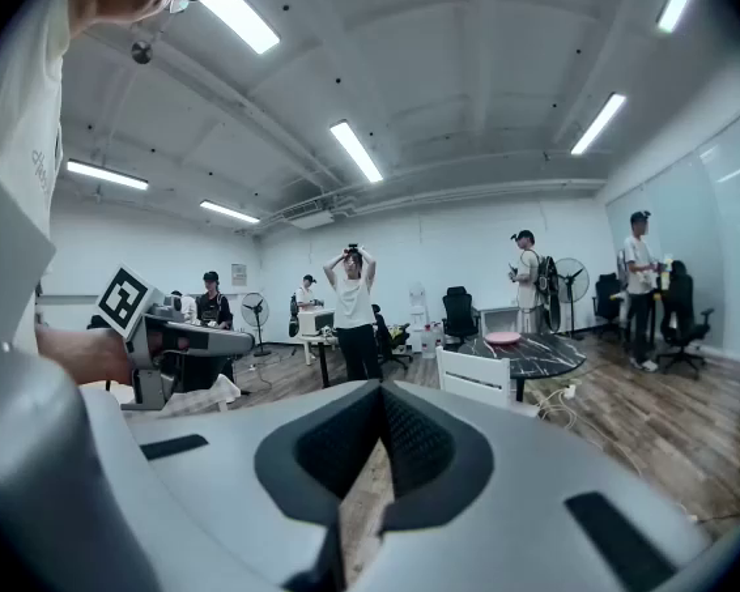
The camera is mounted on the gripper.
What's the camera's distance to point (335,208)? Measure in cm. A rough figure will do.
It's about 368 centimeters away.
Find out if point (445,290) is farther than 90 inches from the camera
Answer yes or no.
yes
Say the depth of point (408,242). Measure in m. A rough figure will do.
Close to 3.70 meters.
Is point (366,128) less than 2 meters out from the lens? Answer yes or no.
no
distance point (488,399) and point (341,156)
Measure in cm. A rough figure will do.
Roughly 383 centimeters in a straight line.
